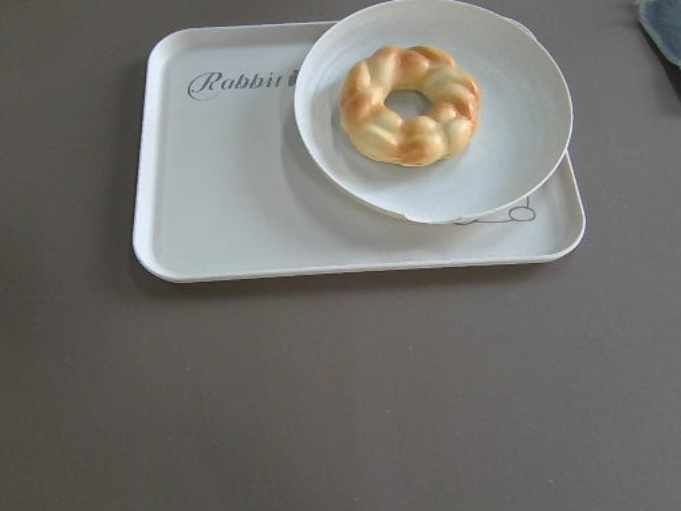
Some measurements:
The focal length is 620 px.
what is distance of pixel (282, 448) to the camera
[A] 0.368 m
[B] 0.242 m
[A] 0.368 m

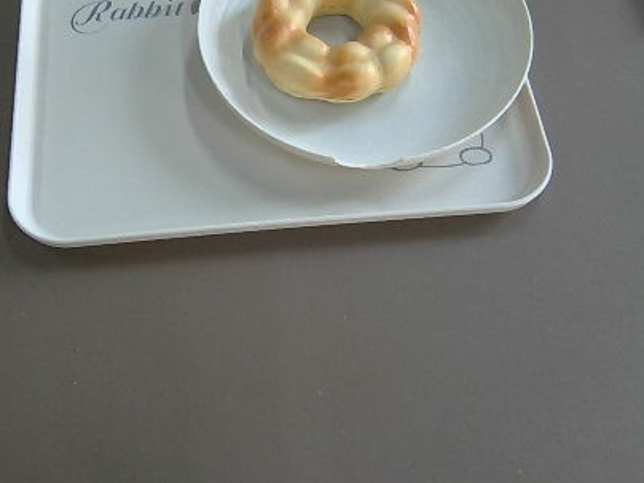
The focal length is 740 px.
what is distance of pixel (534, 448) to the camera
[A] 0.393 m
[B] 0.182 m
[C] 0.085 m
[A] 0.393 m

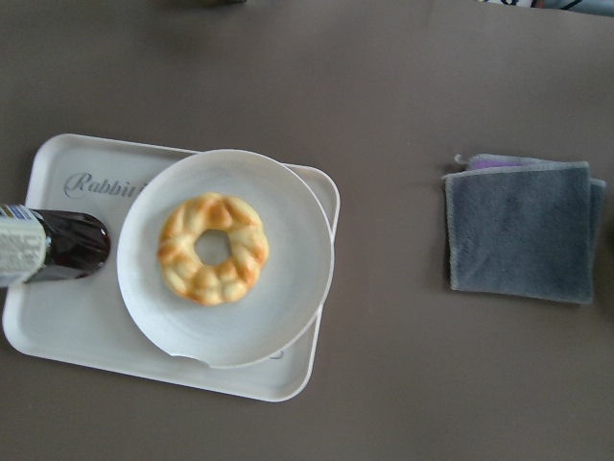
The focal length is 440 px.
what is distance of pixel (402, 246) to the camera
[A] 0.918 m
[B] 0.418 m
[B] 0.418 m

